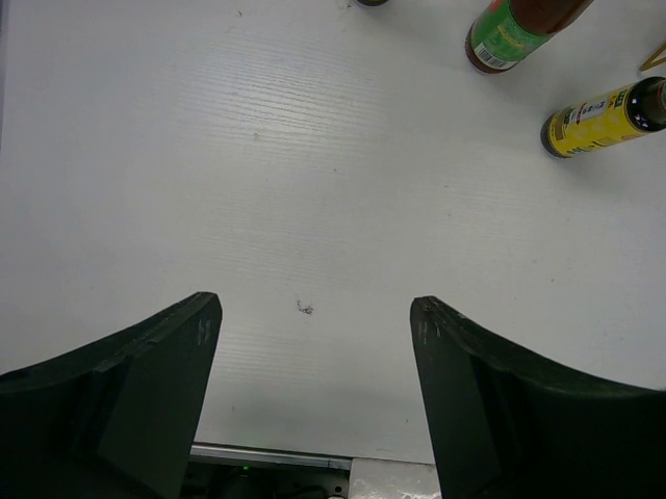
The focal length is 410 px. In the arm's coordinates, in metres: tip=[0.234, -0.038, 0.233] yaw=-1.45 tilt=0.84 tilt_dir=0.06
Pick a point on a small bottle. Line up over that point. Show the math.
Small bottle: at (628, 113)
Going straight down, the gripper lands at: (304, 263)
Gap right in the picture ~ 0.217 m
Gap up in the picture ~ 0.111 m
Picture right, in the arm's axes = (cos(yaw), sin(yaw)) = (cos(-1.45), sin(-1.45)) = (0.121, -0.993)
Picture up, in the arm's axes = (-sin(yaw), cos(yaw)) = (0.993, 0.121)
Move = gap right * picture right + gap up * picture up = 0.217 * (0.121, -0.993) + 0.111 * (0.993, 0.121) = (0.136, -0.202) m
New position = tip + move = (0.234, -0.038) + (0.136, -0.202) = (0.370, -0.240) m
Distance to move = sqrt(0.136**2 + (-0.202)**2) = 0.244 m
Already lined up (within 0.02 m)? 0.244 >= 0.02, so no
